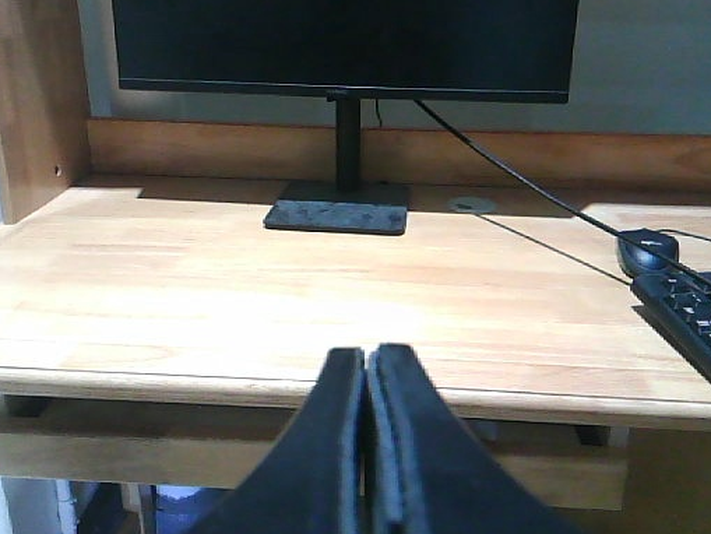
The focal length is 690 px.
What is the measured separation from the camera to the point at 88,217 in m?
0.859

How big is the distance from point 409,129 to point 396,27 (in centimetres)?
22.5

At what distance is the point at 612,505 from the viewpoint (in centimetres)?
56.7

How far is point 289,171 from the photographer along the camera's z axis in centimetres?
101.0

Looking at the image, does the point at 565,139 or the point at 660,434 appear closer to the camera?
the point at 660,434

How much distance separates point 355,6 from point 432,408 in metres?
0.736

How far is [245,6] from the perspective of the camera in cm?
77.4

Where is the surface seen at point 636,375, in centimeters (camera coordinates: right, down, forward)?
(22.2, 8.5, 55.4)

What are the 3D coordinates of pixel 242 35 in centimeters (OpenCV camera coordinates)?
(-13.0, -26.6, 78.8)

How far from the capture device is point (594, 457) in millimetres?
563

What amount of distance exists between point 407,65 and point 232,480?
18.79 inches

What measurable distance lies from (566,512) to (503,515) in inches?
23.63

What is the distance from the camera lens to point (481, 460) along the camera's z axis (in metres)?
0.084

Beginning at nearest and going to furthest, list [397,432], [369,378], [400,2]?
[397,432], [369,378], [400,2]

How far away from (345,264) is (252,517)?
66.7cm

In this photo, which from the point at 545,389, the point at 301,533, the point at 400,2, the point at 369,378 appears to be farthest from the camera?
the point at 400,2

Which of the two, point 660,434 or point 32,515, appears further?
point 32,515

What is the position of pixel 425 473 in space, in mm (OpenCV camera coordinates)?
(8, 23, 80)

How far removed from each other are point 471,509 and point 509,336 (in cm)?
55.2

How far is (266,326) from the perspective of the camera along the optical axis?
62.3 cm

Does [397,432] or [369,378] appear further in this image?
[369,378]

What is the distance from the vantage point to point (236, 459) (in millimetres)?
587

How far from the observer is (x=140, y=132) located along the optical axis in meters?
1.005
